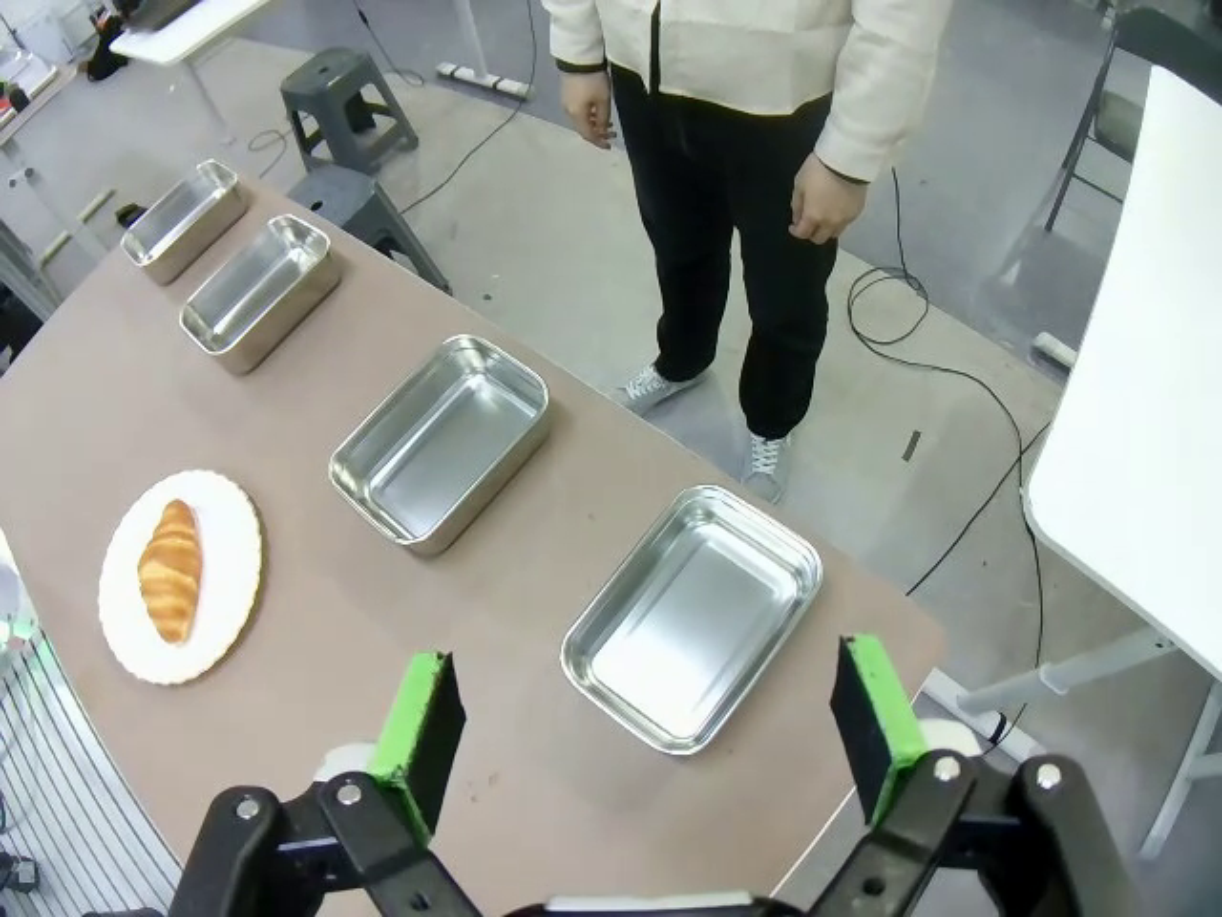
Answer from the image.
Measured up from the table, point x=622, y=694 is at 0.0 centimetres.
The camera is 53.8 centimetres above the table.
